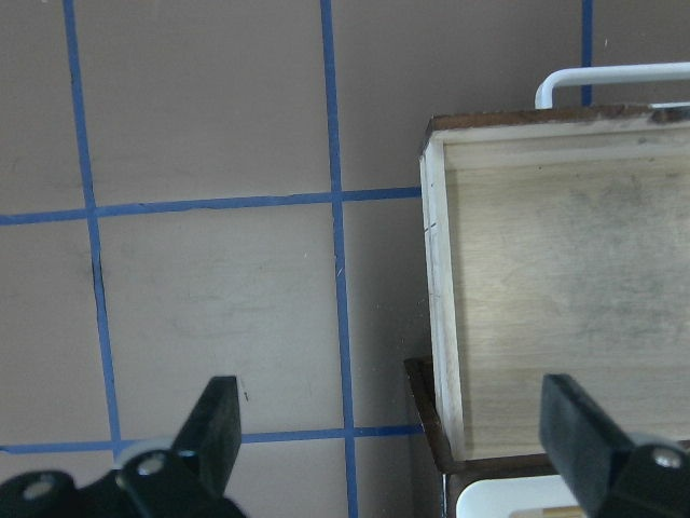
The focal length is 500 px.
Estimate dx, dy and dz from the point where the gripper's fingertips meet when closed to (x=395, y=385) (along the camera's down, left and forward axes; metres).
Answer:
(0.091, -0.031, 0.350)

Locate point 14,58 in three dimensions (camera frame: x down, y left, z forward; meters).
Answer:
(-0.189, 0.322, 0.477)

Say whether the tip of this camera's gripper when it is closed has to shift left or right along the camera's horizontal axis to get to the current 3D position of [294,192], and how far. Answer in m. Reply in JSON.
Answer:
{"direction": "left", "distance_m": 0.068}

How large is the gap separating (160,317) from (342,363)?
0.615 feet

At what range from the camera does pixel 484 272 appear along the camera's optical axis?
1.253ft

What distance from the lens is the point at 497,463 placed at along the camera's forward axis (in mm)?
298

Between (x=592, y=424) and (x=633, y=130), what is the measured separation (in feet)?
0.96

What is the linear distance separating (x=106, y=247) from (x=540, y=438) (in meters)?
0.47

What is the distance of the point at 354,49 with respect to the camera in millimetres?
473

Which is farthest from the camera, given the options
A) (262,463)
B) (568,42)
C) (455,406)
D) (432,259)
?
(262,463)

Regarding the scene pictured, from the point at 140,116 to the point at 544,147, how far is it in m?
0.37

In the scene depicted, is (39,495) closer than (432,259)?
Yes

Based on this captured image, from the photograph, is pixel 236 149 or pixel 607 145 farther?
pixel 236 149

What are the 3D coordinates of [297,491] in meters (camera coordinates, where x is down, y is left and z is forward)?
(0.243, 0.058, 0.523)

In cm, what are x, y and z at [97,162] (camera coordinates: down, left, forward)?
(-9.2, 24.7, 48.6)

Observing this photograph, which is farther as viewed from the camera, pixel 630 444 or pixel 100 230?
pixel 100 230

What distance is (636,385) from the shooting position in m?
0.38

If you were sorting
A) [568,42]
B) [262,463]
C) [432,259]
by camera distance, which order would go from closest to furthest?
1. [432,259]
2. [568,42]
3. [262,463]

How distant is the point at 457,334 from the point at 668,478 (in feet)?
0.95

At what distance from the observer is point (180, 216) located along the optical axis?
0.49m

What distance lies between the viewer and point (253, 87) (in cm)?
47.8

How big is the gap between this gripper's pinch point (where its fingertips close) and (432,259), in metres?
0.21

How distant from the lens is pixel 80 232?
49.4 cm

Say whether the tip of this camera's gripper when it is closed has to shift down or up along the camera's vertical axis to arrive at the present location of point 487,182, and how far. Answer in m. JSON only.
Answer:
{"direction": "up", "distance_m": 0.096}

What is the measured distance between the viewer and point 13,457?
52.1cm

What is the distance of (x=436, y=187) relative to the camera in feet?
1.12

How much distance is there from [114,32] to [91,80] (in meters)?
0.05
